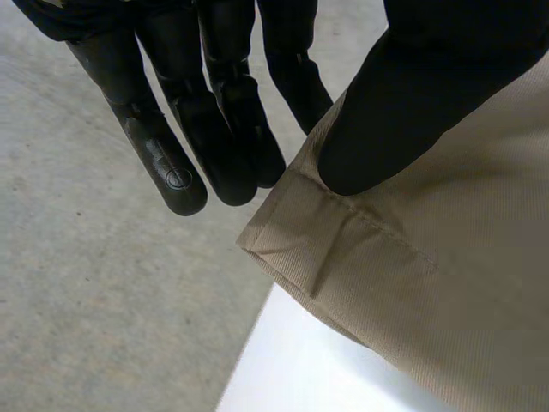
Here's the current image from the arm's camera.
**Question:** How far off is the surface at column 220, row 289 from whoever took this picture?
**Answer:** 21.5in.

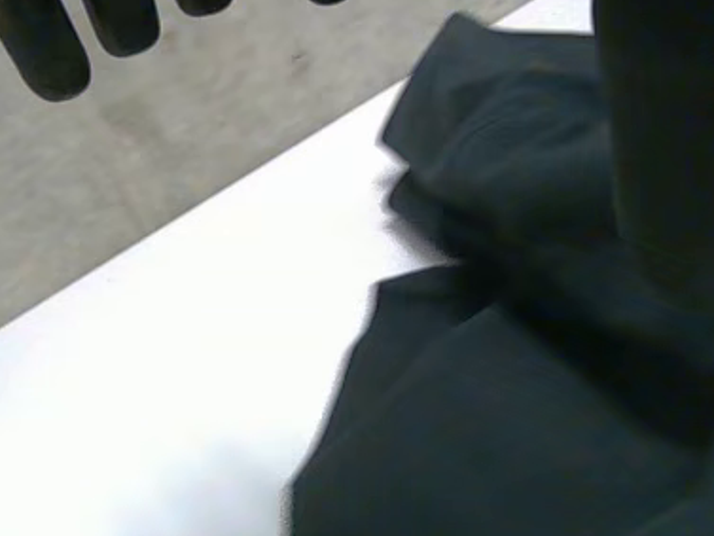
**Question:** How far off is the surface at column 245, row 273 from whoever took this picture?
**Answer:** 20.5in.

